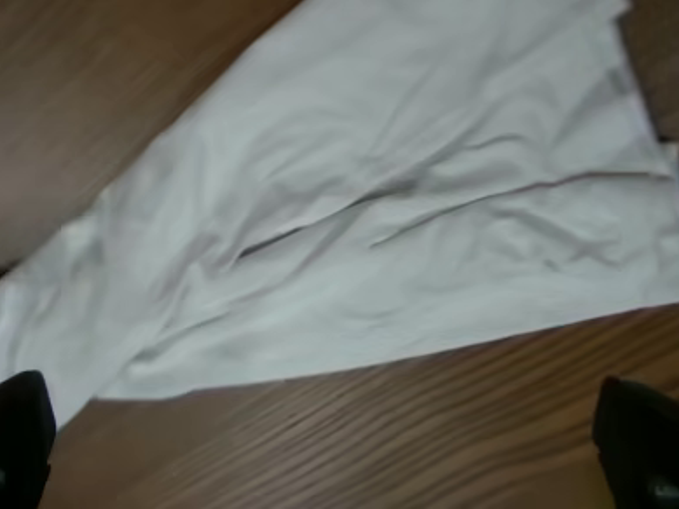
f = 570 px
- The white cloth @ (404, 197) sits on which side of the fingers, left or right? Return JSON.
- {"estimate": "right"}
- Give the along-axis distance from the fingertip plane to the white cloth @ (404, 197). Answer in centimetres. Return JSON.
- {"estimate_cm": 18.8}
